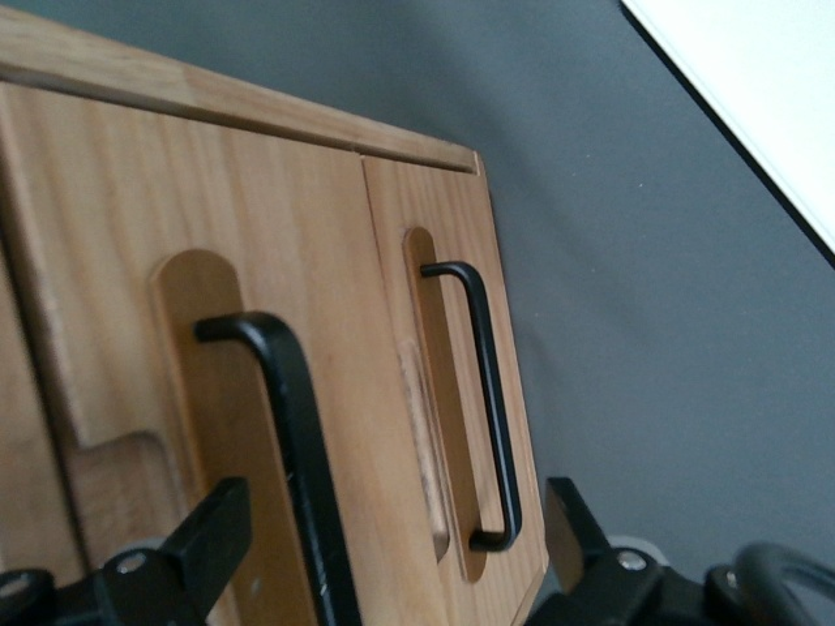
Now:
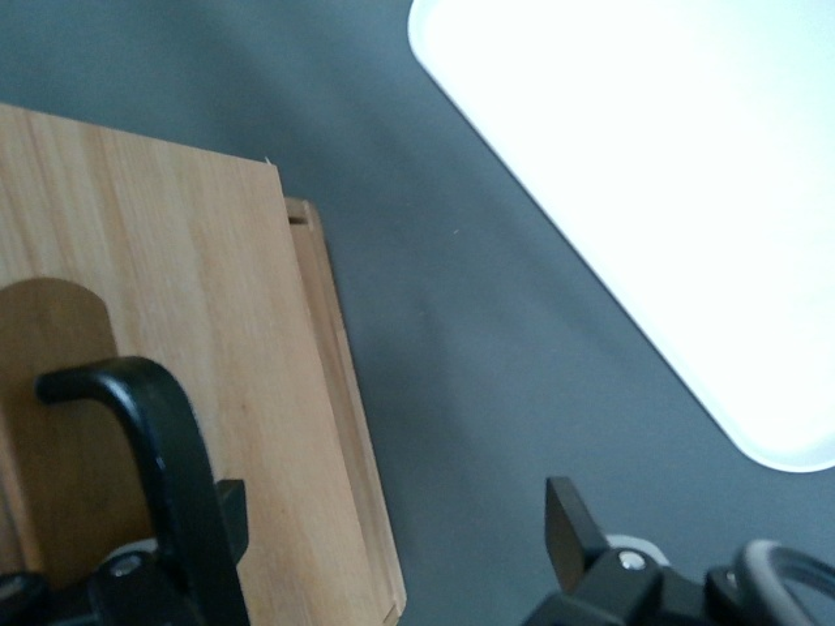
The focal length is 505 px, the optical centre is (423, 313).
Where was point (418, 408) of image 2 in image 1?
[576, 367]
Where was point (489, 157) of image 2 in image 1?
[687, 106]
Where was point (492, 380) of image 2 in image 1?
[664, 341]
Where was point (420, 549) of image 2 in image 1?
hidden
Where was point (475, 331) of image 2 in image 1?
[650, 290]
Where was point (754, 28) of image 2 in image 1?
out of view
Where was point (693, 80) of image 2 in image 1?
out of view
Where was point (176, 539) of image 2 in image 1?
on the gripper
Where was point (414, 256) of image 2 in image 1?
[588, 210]
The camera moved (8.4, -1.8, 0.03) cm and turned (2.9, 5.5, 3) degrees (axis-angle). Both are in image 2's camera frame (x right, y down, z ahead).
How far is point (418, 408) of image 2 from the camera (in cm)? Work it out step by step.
Same point in image 1: (576, 367)
Lens distortion: small
Without the rotation = (576, 367) rotated by (-2.9, -5.5, -3) degrees = (528, 385)
Disparity in x = 528 - 418 = 110 px
Pixels from centre = 528 - 423 = 105 px
Depth = (focal length · move right - pixels from centre · move ahead) / disparity = (505 · 8.4 - 105 · 0.03) / 110 = (4242 - 3.15) / 110 = 4238.85 / 110 = 38.5 cm
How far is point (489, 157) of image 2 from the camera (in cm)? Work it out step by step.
Same point in image 1: (687, 106)
Lens distortion: small
Without the rotation = (687, 106) rotated by (-2.9, -5.5, -3) degrees = (614, 132)
Disparity in x = 614 - 489 = 125 px
Pixels from centre = 614 - 423 = 191 px
Depth = (focal length · move right - pixels from centre · move ahead) / disparity = (505 · 8.4 - 191 · 0.03) / 125 = (4242 - 5.73) / 125 = 4236.27 / 125 = 33.9 cm
